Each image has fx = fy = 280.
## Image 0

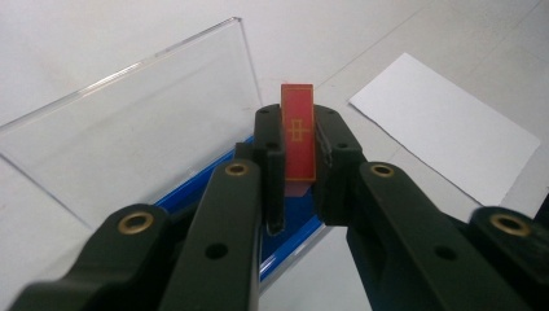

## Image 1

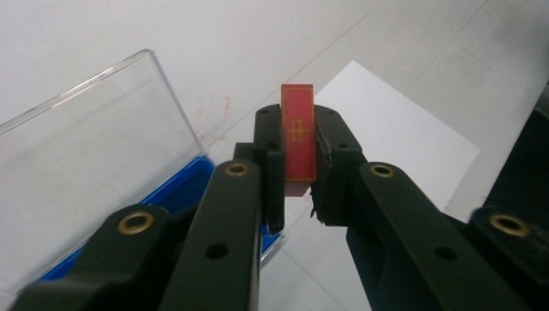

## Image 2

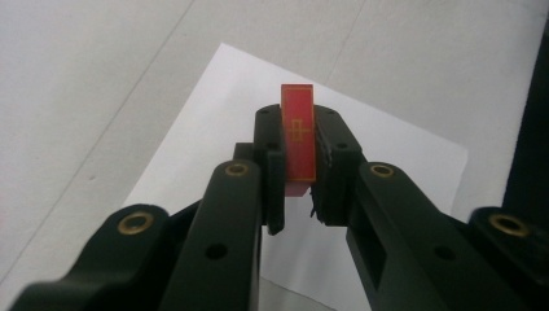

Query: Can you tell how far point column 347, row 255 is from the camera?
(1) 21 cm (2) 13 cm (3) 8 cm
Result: (2) 13 cm
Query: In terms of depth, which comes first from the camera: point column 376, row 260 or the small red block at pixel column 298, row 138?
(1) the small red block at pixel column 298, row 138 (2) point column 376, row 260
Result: (2) point column 376, row 260
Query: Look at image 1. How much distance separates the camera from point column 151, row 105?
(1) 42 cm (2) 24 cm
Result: (2) 24 cm
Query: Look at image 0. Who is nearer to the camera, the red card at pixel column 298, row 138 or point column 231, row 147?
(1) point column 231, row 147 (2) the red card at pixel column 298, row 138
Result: (2) the red card at pixel column 298, row 138
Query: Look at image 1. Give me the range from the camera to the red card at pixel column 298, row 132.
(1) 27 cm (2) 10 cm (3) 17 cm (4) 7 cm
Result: (2) 10 cm
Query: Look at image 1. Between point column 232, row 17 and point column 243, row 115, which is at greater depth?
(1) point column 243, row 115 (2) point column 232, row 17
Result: (2) point column 232, row 17
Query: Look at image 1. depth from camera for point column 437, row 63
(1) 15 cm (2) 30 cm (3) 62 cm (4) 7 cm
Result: (2) 30 cm
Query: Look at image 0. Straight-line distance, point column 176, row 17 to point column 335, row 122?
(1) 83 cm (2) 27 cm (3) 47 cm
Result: (2) 27 cm
